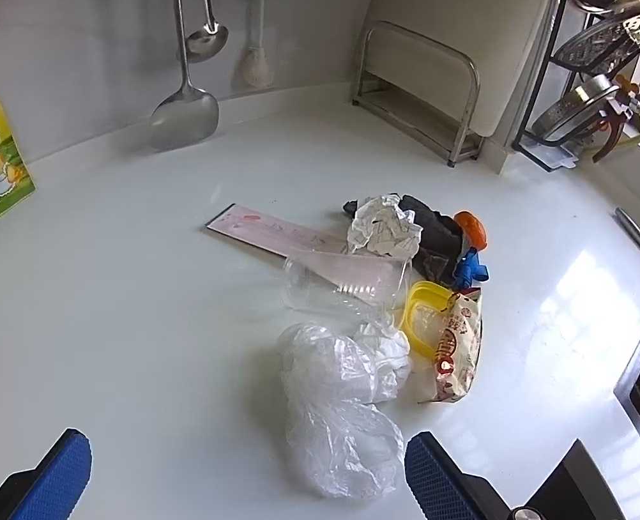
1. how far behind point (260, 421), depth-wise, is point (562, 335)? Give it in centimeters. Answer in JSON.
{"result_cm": 11.0}
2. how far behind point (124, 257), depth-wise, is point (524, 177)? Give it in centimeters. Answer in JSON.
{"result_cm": 25.4}
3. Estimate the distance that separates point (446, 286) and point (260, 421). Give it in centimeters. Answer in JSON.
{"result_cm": 22.2}
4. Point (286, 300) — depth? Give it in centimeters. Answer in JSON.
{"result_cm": 34.4}
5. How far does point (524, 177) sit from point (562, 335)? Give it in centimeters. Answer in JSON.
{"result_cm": 33.3}
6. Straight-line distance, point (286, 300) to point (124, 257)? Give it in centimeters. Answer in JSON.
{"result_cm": 16.8}
